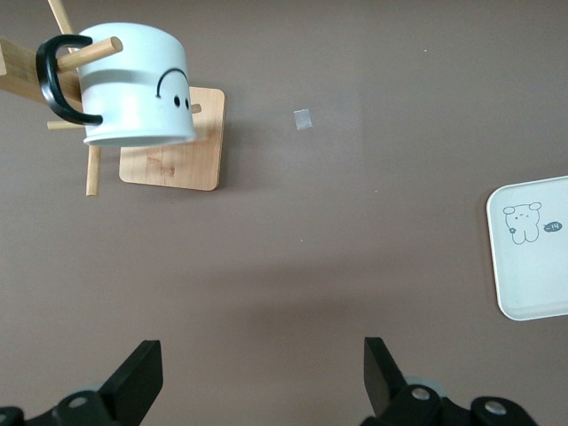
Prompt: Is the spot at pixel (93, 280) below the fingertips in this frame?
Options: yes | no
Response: no

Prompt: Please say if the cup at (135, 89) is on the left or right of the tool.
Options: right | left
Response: left

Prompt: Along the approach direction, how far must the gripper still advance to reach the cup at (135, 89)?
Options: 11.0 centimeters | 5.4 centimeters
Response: 11.0 centimeters

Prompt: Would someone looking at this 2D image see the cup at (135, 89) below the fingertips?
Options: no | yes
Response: no

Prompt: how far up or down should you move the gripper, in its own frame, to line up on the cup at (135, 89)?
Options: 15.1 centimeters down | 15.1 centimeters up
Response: 15.1 centimeters up

